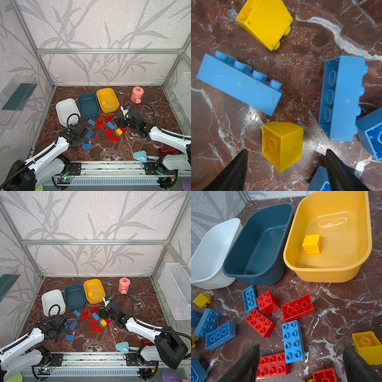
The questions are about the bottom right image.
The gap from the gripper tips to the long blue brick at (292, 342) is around 11 centimeters.
